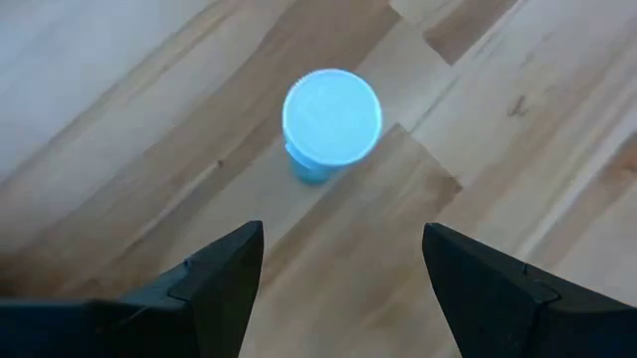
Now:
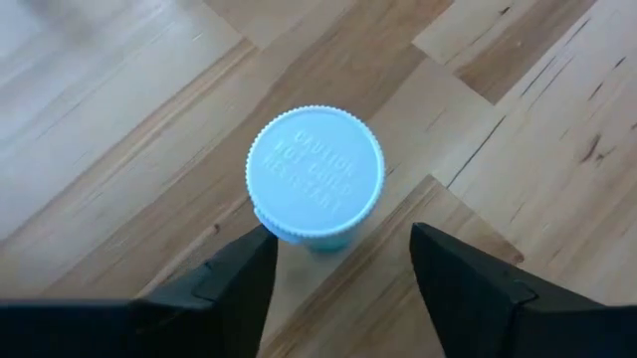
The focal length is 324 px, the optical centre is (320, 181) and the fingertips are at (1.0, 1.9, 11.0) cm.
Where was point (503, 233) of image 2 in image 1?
[449, 170]
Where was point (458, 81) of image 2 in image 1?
[424, 42]
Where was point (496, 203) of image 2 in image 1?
[446, 148]
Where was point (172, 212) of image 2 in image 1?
[177, 150]
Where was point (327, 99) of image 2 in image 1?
[317, 51]
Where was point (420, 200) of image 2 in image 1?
[388, 143]
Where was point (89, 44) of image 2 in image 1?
out of view
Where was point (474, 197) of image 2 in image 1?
[430, 142]
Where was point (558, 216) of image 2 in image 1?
[490, 158]
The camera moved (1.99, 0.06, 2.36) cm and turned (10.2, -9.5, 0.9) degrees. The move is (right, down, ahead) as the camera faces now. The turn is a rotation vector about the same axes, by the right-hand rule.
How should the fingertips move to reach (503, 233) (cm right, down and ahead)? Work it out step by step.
Same point in image 1: (449, 170)
Lens distortion: small
Without the rotation = (449, 170) rotated by (-10.2, 9.5, -0.9) degrees = (518, 227)
Parallax in x = 518 − 503 = 15 px
Pixels from centre = 518 − 320 = 198 px
Depth = (focal length × move right − pixels from centre × move ahead) / parallax = (324 × 1.99 − 198 × 2.36) / 15 = (644.76 − 467.28) / 15 = 177.48 / 15 = 11.8 cm
Right of the camera = (x − centre x) × depth / focal length = (503 − 320) × 11.8 / 324 = 6.7 cm
Down from the camera = (y − centre y) × depth / focal length = (233 − 181) × 11.8 / 324 = 1.9 cm
From the fingertips = (right, down, depth) − fingertips = (6.7, 1.9, 11.8) − (1.0, 1.9, 11.0) = (5.7, 0.0, 0.8) cm
Would the fingertips close on that exact spot? no
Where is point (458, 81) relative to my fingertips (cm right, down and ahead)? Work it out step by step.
Same point in image 1: (424, 42)
Lens distortion: small
Without the rotation = (424, 42) rotated by (-10.2, 9.5, -0.9) degrees = (477, 97)
Parallax in x = 477 − 458 = 19 px
Pixels from centre = 477 − 320 = 157 px
Depth = (focal length × move right − pixels from centre × move ahead) / parallax = (324 × 1.99 − 157 × 2.36) / 19 = (644.76 − 370.52) / 19 = 274.24 / 19 = 14.4 cm
Right of the camera = (x − centre x) × depth / focal length = (458 − 320) × 14.4 / 324 = 6.1 cm
Down from the camera = (y − centre y) × depth / focal length = (81 − 181) × 14.4 / 324 = -4.4 cm
From the fingertips = (right, down, depth) − fingertips = (6.1, -4.4, 14.4) − (1.0, 1.9, 11.0) = (5.1, -6.3, 3.4) cm
Would the fingertips close on that exact spot? no
